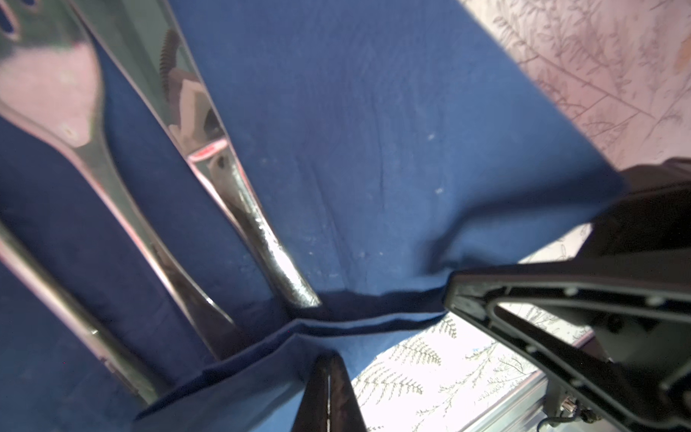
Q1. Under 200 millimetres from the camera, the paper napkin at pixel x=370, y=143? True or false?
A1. true

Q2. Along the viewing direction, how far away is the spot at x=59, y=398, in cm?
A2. It's about 6.3 centimetres away.

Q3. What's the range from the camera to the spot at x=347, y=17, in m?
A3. The depth is 0.066 metres.

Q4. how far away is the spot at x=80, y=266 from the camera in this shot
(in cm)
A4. Roughly 5.8 centimetres.

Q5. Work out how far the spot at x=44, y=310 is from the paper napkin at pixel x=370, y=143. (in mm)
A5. It's about 93 millimetres.

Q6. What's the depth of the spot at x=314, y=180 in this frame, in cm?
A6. The depth is 7.7 centimetres.

